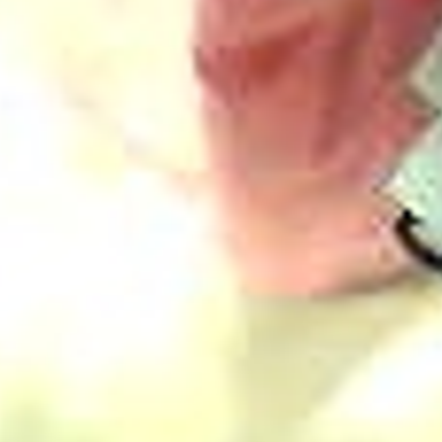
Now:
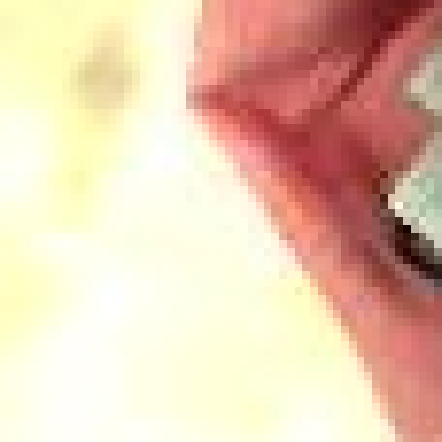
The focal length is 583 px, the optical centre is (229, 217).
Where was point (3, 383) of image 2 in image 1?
out of view
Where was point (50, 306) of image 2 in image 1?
out of view
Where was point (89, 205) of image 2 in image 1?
out of view
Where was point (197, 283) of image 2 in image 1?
out of view
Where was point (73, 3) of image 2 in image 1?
out of view
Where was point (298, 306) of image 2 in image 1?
out of view
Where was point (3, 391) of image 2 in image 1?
out of view
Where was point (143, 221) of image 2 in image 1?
out of view
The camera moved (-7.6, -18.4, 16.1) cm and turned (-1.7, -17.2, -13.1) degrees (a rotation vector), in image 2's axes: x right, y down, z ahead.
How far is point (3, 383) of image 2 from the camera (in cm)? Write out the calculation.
Match in image 1: out of view, so can't triangulate
Depth by eye ≈ 27.8 cm
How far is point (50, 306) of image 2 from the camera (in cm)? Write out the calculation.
Match in image 1: out of view, so can't triangulate
Depth by eye ≈ 26.0 cm
